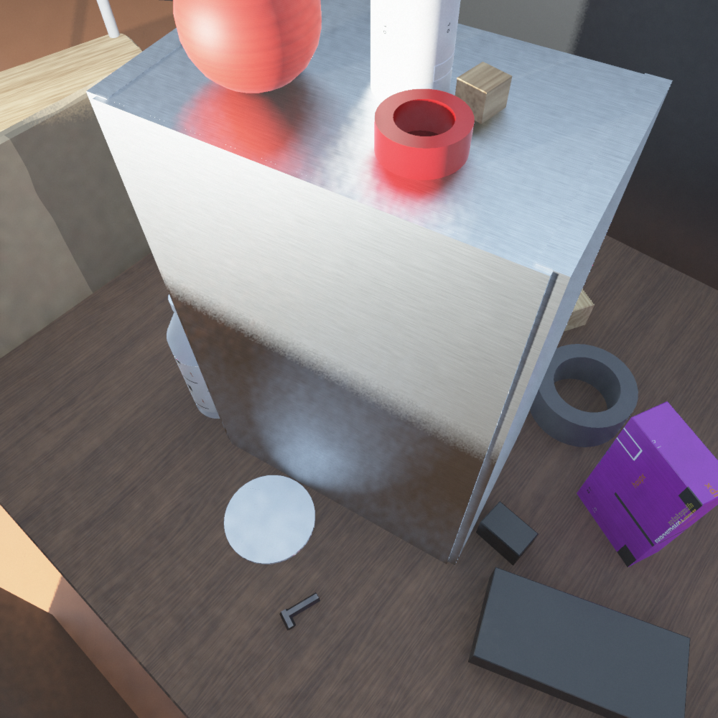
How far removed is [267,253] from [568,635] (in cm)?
44.9

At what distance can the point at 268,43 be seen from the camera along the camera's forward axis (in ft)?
1.031

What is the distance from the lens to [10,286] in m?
0.773

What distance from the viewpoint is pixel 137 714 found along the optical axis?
115.0 centimetres

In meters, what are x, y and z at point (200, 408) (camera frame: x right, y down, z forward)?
(-0.190, 0.059, 0.739)

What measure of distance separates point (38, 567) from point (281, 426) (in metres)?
1.005

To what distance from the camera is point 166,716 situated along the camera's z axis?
45.21 inches

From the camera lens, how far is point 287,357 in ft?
1.572

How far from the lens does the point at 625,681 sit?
548mm

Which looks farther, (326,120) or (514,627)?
(514,627)

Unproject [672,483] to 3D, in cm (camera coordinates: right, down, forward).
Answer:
(26.6, 10.6, 52.3)

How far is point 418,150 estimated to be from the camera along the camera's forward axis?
0.301m

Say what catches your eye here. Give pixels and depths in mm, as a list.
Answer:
- box (580,650): 563 mm
- hex key (297,609): 613 mm

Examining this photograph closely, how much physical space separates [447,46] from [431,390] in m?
0.202

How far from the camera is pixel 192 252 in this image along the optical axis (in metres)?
0.434

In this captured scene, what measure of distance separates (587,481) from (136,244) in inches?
26.96

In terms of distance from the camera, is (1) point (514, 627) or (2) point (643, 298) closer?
(1) point (514, 627)

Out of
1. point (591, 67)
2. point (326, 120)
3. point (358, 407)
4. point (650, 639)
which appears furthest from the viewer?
point (650, 639)
